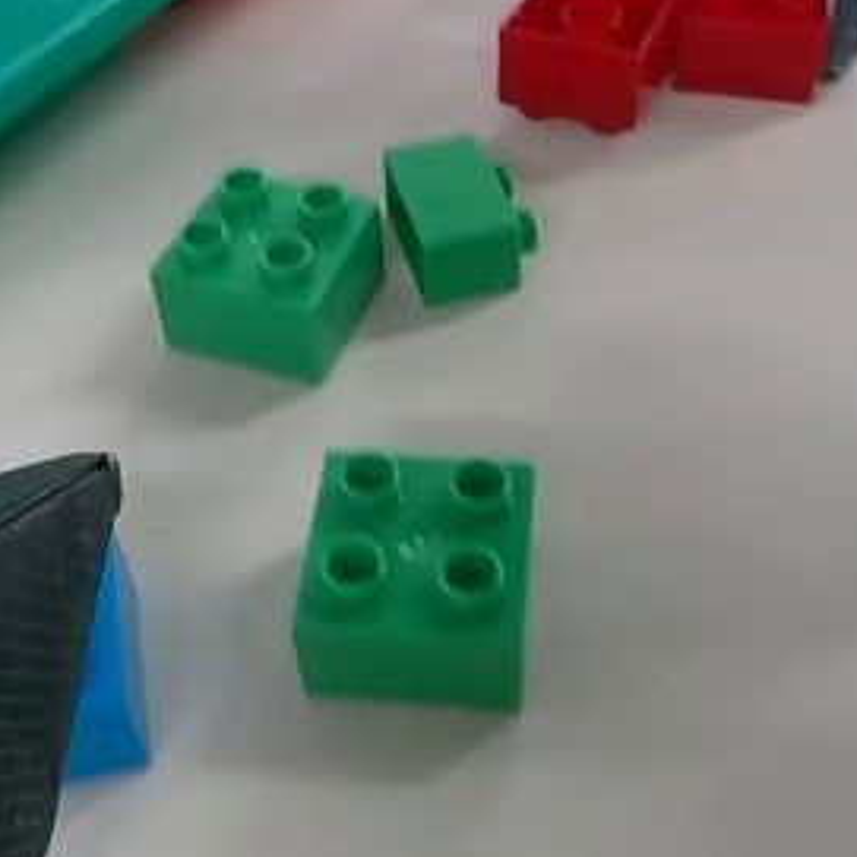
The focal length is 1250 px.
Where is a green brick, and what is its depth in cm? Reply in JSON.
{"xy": [415, 577], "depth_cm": 17.0}
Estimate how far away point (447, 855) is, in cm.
15.9
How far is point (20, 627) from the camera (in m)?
0.080
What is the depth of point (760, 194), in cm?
24.8
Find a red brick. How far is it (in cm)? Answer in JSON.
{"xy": [751, 17], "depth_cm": 26.3}
